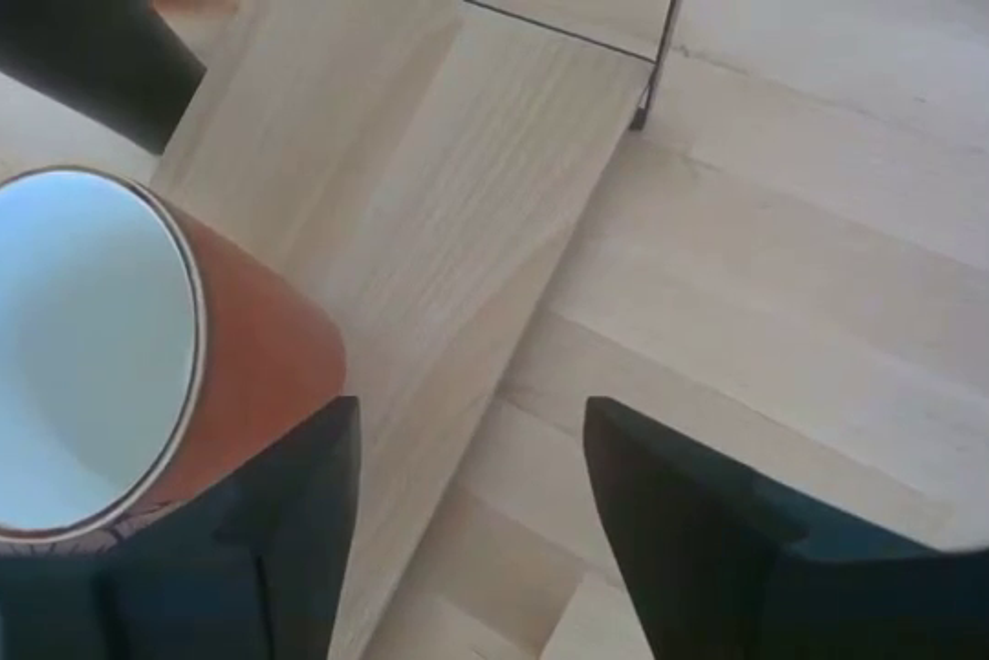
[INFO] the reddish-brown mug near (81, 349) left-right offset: 4.0 in to the left
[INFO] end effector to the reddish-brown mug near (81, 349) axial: 1.8 in
